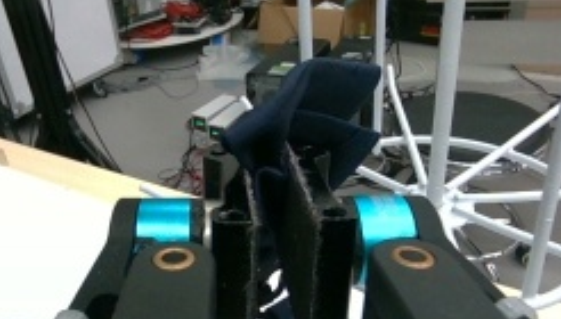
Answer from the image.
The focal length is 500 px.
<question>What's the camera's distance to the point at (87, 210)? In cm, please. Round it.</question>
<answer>54cm</answer>
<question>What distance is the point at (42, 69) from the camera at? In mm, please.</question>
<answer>1364mm</answer>
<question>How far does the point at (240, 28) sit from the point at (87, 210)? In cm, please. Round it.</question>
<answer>289cm</answer>
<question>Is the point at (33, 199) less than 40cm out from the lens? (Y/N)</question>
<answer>N</answer>
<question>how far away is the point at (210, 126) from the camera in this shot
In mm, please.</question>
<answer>1811mm</answer>
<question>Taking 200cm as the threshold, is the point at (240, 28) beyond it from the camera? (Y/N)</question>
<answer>Y</answer>
